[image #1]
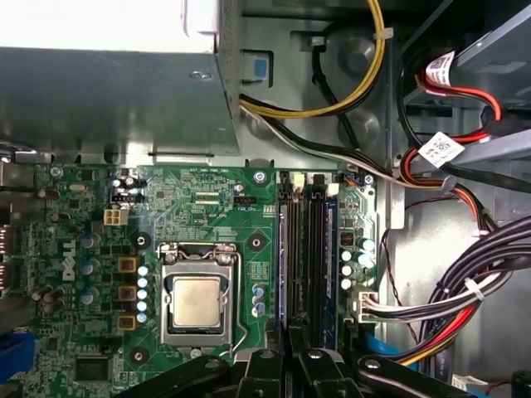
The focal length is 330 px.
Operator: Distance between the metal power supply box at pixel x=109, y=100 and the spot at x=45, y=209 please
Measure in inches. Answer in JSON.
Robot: {"answer_in": 5.5}
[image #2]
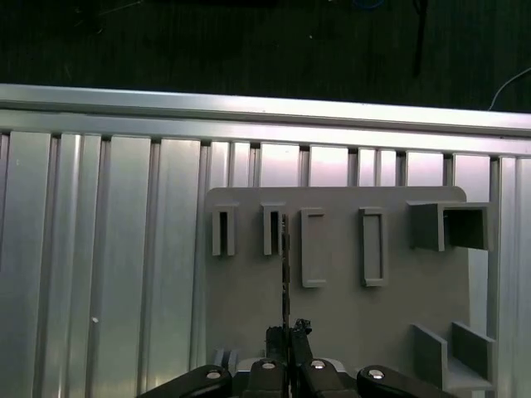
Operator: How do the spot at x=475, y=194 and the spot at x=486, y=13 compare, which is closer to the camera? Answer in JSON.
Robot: {"answer": "spot at x=475, y=194"}
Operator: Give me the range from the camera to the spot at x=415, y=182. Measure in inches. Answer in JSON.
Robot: {"answer_in": 10.5}
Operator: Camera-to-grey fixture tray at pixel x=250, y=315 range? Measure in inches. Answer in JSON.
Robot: {"answer_in": 9.9}
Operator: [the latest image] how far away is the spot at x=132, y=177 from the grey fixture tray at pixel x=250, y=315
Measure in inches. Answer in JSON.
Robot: {"answer_in": 5.6}
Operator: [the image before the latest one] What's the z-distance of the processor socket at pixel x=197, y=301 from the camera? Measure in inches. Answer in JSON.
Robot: {"answer_in": 8.2}
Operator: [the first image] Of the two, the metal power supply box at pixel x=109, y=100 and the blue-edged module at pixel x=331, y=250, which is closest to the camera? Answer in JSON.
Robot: {"answer": "metal power supply box"}
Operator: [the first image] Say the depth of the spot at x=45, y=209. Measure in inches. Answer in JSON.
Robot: {"answer_in": 8.3}
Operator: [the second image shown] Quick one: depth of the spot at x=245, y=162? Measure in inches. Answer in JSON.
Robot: {"answer_in": 10.3}
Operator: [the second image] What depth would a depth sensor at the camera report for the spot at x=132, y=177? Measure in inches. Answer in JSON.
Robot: {"answer_in": 10.2}
